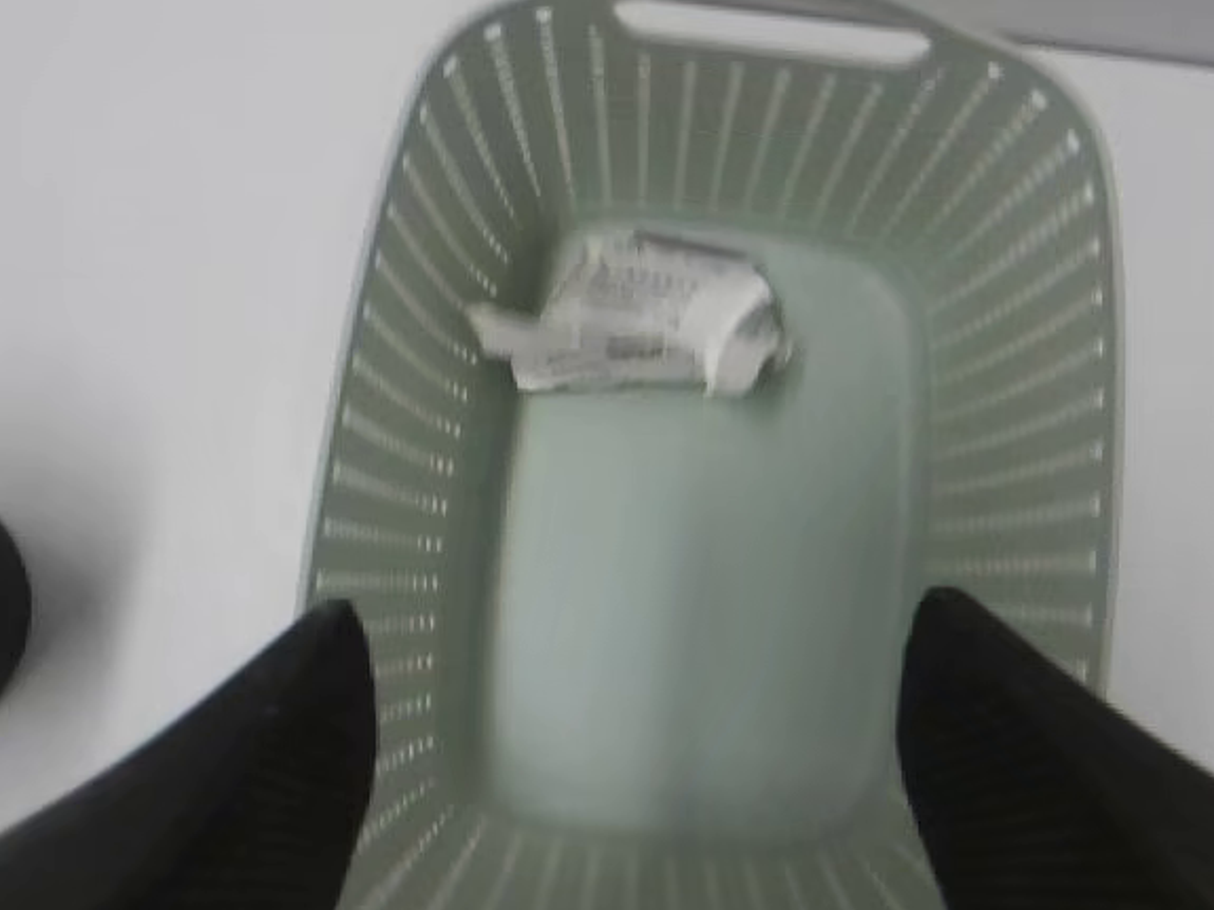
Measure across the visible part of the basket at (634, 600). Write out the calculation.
True size ≈ 15.7 cm
Edges: (320, 497), (1114, 502)
Size in the image = √((1114 - 320)² + (502 - 497)²) = 794 px
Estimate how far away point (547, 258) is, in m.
0.282
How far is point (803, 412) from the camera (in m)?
0.282
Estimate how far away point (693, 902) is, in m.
0.234
